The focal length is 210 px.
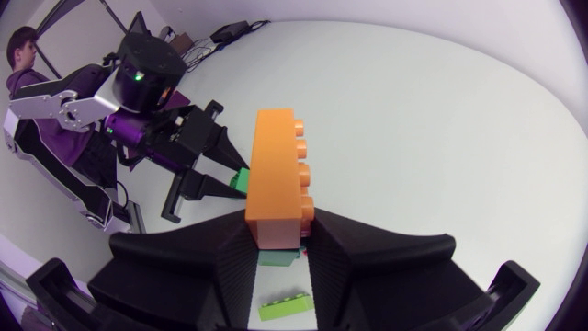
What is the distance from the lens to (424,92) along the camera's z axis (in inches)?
12.71

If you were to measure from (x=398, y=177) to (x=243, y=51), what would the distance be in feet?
2.406

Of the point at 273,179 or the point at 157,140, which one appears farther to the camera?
the point at 157,140

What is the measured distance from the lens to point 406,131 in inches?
11.77

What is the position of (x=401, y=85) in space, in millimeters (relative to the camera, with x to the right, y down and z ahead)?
(227, -136, 354)

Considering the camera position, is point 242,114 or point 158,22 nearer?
point 242,114

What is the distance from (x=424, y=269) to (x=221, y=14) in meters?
1.452

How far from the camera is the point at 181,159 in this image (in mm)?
196

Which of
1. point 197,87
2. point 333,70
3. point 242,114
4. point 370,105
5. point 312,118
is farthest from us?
point 197,87

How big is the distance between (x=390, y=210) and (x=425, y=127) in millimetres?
154

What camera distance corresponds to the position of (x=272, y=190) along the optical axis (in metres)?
0.084

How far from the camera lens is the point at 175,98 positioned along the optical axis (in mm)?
760

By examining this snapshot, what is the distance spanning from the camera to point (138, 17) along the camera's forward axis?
56.0 centimetres

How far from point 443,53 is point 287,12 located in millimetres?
661

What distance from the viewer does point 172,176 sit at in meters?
0.474

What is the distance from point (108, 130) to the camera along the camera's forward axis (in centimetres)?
17.3

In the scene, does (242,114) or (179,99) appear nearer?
(242,114)

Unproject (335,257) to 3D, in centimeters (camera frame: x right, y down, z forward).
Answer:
(1.5, 3.2, 5.9)

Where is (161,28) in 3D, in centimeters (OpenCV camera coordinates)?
(-149.4, -151.4, 182.8)

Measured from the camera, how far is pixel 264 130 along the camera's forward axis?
116mm

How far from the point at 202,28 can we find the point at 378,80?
1610mm

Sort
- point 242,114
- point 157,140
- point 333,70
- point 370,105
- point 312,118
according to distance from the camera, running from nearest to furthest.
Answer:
1. point 157,140
2. point 370,105
3. point 312,118
4. point 333,70
5. point 242,114

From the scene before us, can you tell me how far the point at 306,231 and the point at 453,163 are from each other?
276 mm
